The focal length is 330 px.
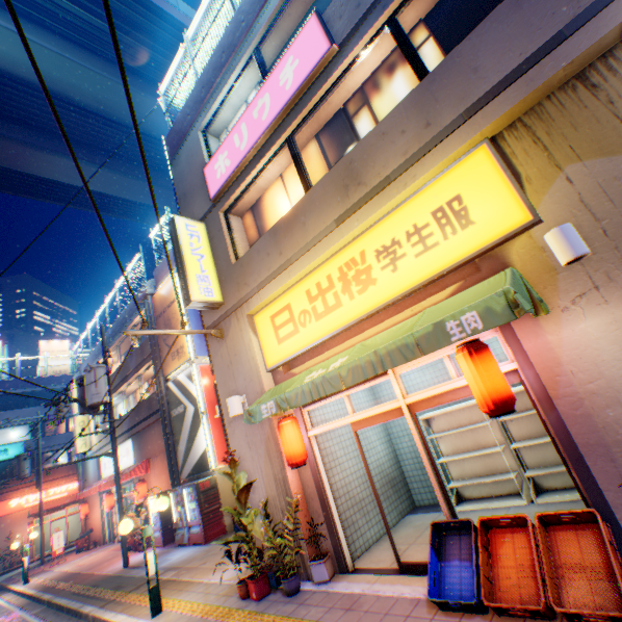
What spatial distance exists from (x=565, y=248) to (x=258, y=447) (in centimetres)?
657

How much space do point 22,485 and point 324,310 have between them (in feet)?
125

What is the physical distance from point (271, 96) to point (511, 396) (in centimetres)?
739

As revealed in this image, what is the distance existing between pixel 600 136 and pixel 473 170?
4.43 feet

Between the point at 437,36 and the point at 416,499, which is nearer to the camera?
the point at 437,36

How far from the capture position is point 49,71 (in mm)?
18062

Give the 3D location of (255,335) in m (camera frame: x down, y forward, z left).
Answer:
(0.57, 7.77, 1.30)

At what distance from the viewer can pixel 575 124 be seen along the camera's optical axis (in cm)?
397

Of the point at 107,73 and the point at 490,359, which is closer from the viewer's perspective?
the point at 490,359

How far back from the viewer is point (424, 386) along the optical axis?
8.30 m

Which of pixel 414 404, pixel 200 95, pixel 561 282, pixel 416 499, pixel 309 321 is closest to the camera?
pixel 561 282

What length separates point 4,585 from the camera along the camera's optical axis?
1900 centimetres

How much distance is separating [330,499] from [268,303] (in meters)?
4.15

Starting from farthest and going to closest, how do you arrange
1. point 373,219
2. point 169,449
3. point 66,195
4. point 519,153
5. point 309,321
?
point 66,195 → point 169,449 → point 309,321 → point 373,219 → point 519,153

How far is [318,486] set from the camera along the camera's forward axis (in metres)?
6.51

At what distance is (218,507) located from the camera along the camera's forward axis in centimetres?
1275

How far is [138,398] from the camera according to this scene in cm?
2135

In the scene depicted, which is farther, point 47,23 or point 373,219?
point 47,23

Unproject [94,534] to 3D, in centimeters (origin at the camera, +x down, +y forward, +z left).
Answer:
(1520, 2302, 1478)

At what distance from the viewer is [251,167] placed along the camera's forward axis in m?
7.94

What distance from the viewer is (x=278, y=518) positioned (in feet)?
22.5

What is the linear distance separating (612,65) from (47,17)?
25191mm

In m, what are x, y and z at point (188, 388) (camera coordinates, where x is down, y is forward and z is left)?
(3.37, 14.58, 5.32)
